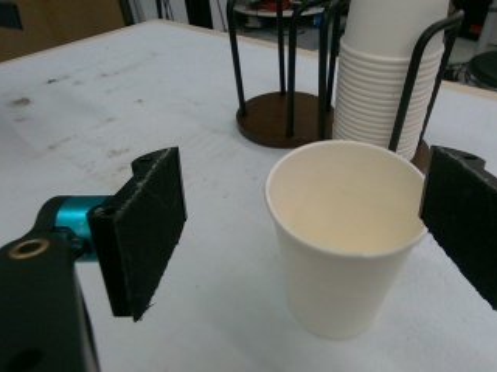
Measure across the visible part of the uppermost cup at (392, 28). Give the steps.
Physical span ≈ 5.6 cm
Edges: (345, 28), (426, 28)
Span in pixels = 426 - 345 = 81 px
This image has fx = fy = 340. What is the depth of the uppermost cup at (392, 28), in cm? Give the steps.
Distance = focal length · physical span / span in pixels = 340 · 5.6 / 81 = 23.5 cm
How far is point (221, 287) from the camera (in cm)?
21.6
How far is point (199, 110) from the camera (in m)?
0.40
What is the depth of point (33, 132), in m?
0.37
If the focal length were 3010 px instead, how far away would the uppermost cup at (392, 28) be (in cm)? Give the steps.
Distance = focal length · physical span / span in pixels = 3010 · 5.6 / 81 = 208.1 cm
